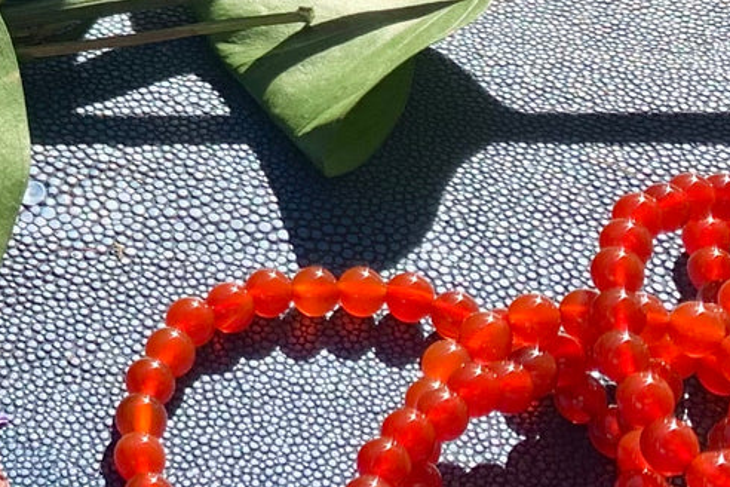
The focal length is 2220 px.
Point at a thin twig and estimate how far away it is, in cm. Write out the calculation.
Pixel: (158, 36)
Endpoints: (15, 54), (312, 15)
Size in pixels = √((312 − 15)² + (54 − 15)²) = 300 px
Real size ≈ 4.1 cm
Depth = focal length × real size / size in pixels = 2220 × 4.1 / 300 = 30.3 cm
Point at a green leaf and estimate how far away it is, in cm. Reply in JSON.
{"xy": [340, 52], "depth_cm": 31.3}
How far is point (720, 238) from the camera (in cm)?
30.1
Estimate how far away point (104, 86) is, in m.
0.320
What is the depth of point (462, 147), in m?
0.320
